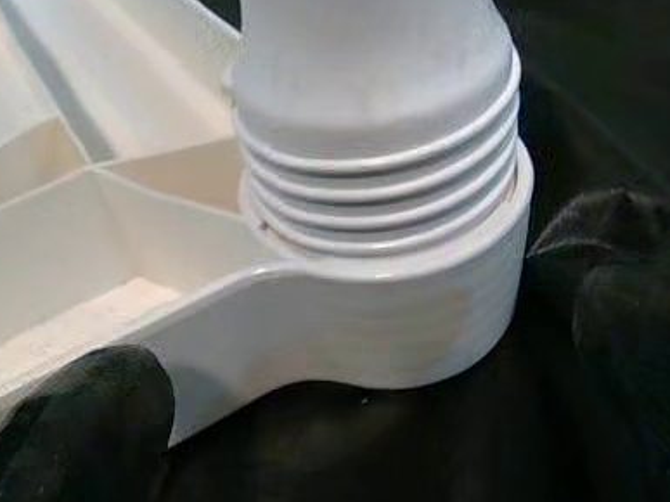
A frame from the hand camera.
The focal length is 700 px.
- what depth is point column 637, row 412 at
(A) 0.088 m (B) 0.053 m (C) 0.144 m
- A
- Estimate the camera's range to the socket seen at column 386, row 284.
(A) 0.053 m (B) 0.080 m (C) 0.123 m (D) 0.035 m
- C
- What depth would a depth sensor at the camera report for point column 101, row 473?
(A) 0.036 m (B) 0.073 m (C) 0.103 m (D) 0.051 m
- B
- I need to know: is point column 605, row 161 nearer the camera than point column 302, row 2 is?
(A) Yes (B) No
- B
- Distance of point column 302, row 2 relative to point column 605, row 161?
(A) 1.246 m (B) 0.586 m (C) 0.275 m (D) 0.130 m
- D
- In this picture, how far from the camera is point column 663, row 362?
(A) 0.081 m (B) 0.043 m
- A
- Not the pixel distance, the real one: how far is point column 663, row 362 from point column 101, row 473?
(A) 0.063 m (B) 0.202 m (C) 0.137 m (D) 0.093 m
- A
- So how far is point column 637, row 412 from the socket seen at column 386, row 284?
(A) 0.030 m (B) 0.047 m
- B
